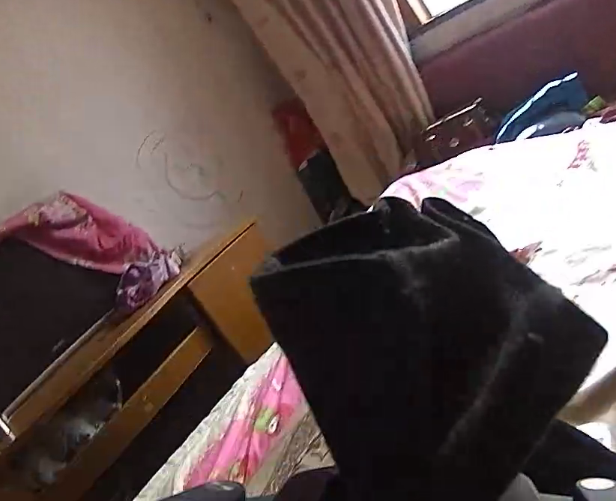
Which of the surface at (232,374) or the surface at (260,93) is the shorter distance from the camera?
surface at (232,374)
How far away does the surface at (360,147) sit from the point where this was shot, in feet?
7.8
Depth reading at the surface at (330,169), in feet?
8.4
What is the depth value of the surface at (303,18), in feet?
7.6
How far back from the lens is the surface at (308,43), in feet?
7.7
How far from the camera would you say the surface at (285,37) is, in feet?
7.8
